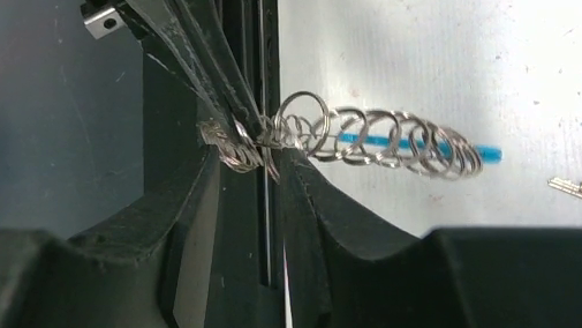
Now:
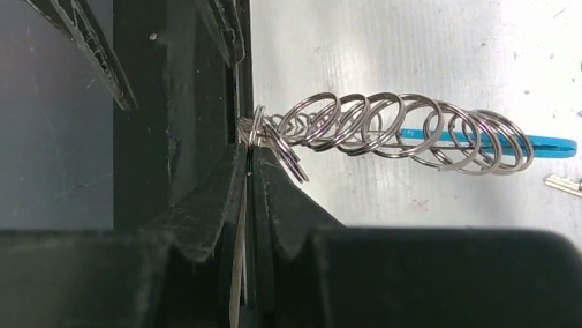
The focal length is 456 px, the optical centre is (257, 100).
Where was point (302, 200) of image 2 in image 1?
on the gripper
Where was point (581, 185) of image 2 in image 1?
[581, 187]
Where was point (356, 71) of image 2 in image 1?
[379, 76]
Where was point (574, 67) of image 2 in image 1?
[580, 82]
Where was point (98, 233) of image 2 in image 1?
on the gripper
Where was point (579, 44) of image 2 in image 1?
out of view
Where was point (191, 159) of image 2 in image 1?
hidden
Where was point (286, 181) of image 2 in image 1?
on the gripper
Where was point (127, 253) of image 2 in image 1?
on the gripper
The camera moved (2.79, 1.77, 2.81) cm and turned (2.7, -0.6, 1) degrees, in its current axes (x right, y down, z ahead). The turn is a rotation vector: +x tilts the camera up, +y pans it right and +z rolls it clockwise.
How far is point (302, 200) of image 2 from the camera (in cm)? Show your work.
Match in image 1: it moves with the camera, so can't triangulate
Depth by eye ~ 9.6 cm
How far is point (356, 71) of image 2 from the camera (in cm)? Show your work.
Match in image 1: (379, 76)
Lens distortion: small
With the camera's turn undone = (379, 76) rotated by (-2.7, 0.6, -1) degrees = (384, 95)
Parallax in x = 384 - 356 = 28 px
Pixels from centre = 384 - 257 = 127 px
Depth = (focal length * move right - pixels from centre * move ahead) / parallax = (456 * 2.79 - 127 * 2.81) / 28 = (1272.24 - 356.87) / 28 = 915.37 / 28 = 32.7 cm
